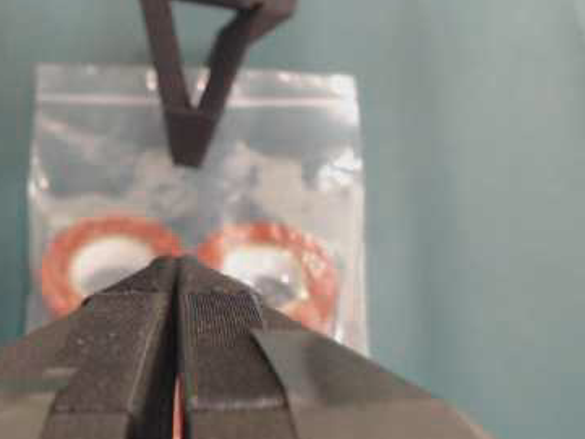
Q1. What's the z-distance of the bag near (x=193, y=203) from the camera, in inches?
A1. about 16.4 inches

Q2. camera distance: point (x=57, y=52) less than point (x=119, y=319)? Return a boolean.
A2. false

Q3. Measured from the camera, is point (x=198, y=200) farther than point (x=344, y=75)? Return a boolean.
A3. false

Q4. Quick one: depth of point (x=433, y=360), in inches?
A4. about 15.2 inches

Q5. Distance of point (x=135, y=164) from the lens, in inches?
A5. about 16.9 inches

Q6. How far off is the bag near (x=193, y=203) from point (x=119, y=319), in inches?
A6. about 12.0 inches

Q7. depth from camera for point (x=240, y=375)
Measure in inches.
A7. about 3.6 inches

